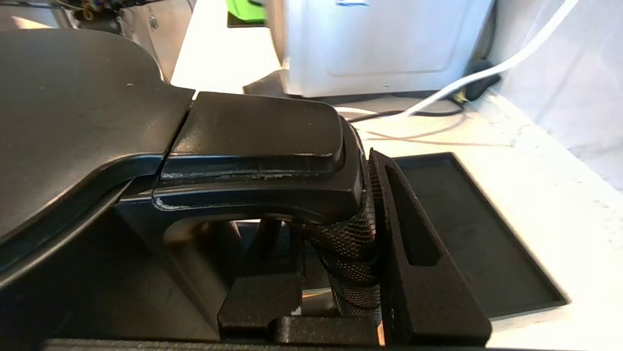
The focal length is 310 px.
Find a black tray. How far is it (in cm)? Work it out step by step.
Pixel: (482, 243)
Edges: (409, 156), (530, 311)
Span in pixels = √((530 − 409)² + (311 − 156)²) = 197 px
Real span ≈ 24.7 cm
Distance from the camera = focal length × real span / span in pixels = 310 × 24.7 / 197 = 38.9 cm
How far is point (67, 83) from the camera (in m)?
0.089
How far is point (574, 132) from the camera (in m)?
0.434
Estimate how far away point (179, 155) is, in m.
0.077
